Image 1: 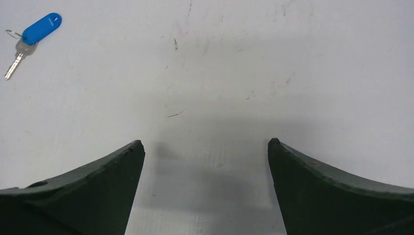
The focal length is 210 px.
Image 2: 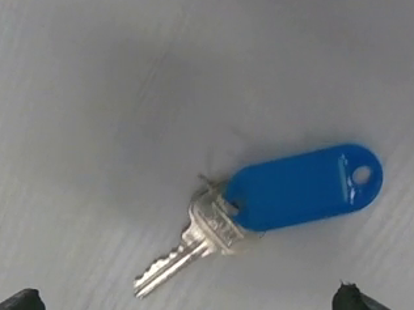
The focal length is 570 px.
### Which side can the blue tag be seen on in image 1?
left

